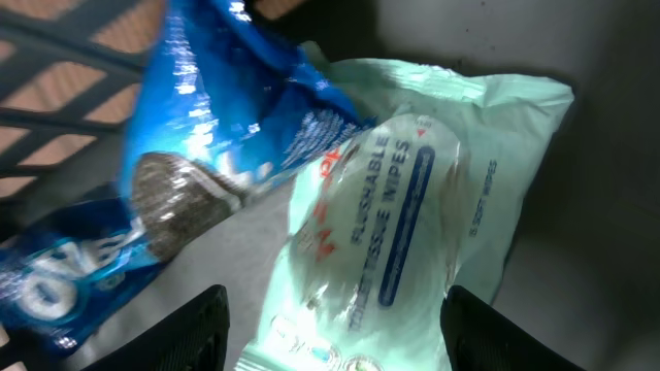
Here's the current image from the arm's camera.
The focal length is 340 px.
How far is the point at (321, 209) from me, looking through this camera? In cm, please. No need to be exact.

10 centimetres

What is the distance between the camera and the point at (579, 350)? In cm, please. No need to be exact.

12 centimetres

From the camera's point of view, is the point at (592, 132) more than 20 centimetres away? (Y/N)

N

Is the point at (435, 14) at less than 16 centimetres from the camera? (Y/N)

Y

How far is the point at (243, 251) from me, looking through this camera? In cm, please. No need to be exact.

14 centimetres

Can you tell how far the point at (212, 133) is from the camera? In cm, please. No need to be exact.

8 centimetres

